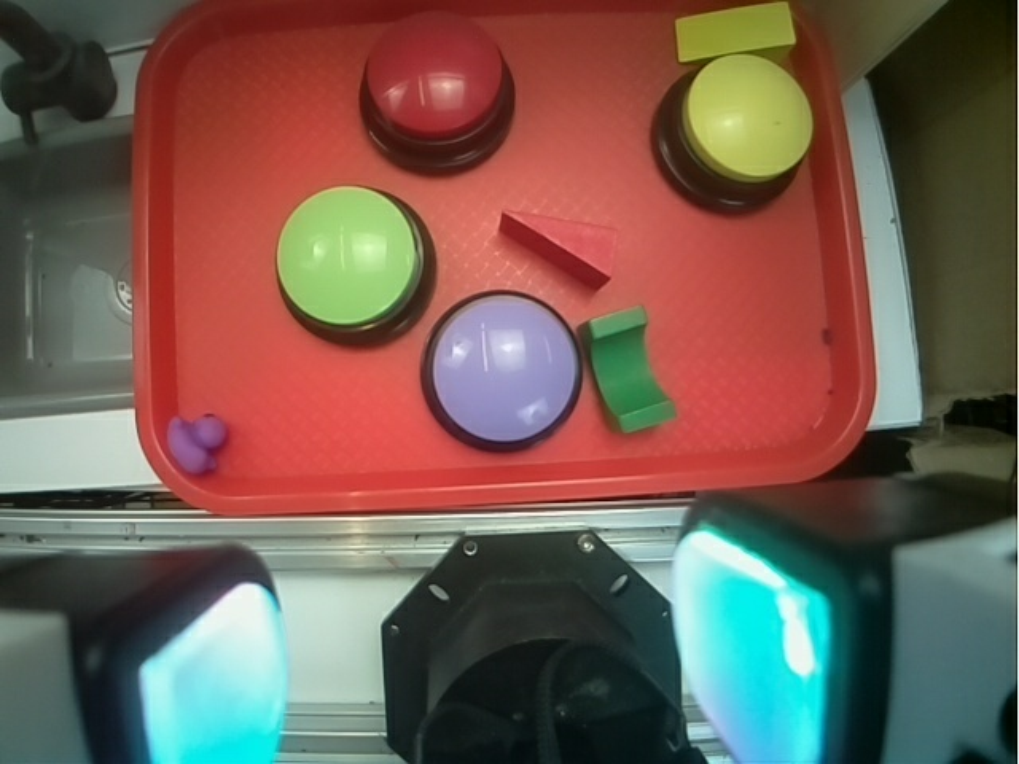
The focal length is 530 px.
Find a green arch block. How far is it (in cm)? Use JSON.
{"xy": [624, 371], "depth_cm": 28.5}
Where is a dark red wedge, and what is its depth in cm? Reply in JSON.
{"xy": [561, 245], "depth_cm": 27.3}
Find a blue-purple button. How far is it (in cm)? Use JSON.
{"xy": [505, 366], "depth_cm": 26.3}
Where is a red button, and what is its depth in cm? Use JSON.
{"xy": [438, 83], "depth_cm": 27.0}
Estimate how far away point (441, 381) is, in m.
0.264
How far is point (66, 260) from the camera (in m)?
0.294
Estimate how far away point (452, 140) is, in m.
0.281
